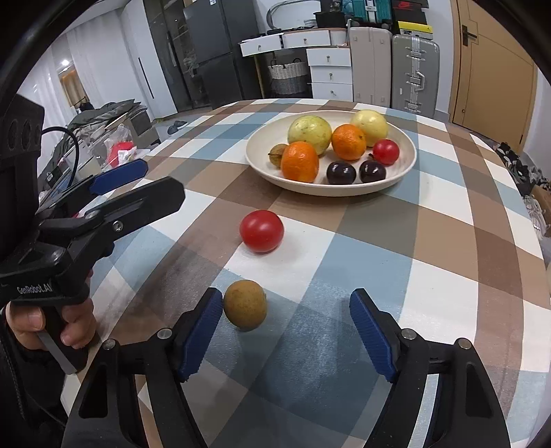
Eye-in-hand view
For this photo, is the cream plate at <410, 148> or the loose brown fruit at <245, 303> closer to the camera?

the loose brown fruit

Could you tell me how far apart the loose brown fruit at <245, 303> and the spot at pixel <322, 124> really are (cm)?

21cm

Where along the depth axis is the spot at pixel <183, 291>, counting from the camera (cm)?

16cm

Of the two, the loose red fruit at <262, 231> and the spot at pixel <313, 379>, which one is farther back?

the loose red fruit at <262, 231>

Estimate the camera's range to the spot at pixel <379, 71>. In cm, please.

117cm

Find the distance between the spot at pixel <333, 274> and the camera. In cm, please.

16cm

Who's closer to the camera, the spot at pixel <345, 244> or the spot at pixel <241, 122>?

the spot at pixel <345, 244>

